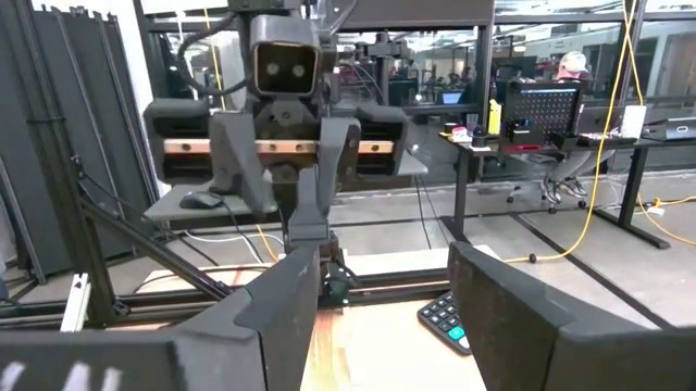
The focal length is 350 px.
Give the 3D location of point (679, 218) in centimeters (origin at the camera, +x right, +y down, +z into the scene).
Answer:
(271.1, 20.2, 291.8)

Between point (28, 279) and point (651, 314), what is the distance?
3717mm

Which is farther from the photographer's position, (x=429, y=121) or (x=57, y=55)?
(x=429, y=121)

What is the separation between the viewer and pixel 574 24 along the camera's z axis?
11.368 ft

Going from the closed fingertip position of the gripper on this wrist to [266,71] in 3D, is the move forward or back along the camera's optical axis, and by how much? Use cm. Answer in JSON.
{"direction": "forward", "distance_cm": 12.5}

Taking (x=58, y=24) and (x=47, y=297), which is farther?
(x=58, y=24)

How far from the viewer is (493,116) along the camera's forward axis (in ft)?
8.199

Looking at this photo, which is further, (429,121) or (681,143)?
(429,121)

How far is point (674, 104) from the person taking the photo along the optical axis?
11.880ft

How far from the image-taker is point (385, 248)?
8.477ft

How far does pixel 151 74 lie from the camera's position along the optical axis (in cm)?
311.3

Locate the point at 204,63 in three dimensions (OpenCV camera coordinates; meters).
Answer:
(-1.387, -1.215, 3.234)

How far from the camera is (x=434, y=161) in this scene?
11.966 ft

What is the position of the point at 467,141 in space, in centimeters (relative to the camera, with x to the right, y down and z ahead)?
(76.0, -36.1, 238.9)

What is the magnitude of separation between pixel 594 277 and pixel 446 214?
1.233 m

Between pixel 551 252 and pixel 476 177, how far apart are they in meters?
1.334

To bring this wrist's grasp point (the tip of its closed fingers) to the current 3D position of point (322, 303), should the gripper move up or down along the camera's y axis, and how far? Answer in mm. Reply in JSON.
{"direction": "down", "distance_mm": 175}

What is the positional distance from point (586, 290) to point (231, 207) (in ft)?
6.798

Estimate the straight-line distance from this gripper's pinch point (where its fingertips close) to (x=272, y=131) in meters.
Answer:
0.160

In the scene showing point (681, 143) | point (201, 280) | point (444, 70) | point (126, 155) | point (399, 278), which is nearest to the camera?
point (201, 280)

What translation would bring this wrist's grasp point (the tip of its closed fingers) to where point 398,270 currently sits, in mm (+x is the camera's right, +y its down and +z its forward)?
(79, 139, 619)

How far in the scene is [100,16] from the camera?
8.726 ft

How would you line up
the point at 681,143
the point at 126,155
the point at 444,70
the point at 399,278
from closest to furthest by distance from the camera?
the point at 399,278 < the point at 681,143 < the point at 126,155 < the point at 444,70

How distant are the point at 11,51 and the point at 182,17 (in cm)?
314.3

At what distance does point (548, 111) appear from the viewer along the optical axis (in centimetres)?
210.4

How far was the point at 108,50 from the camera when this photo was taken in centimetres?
268.3

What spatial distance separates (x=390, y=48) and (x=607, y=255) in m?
2.212
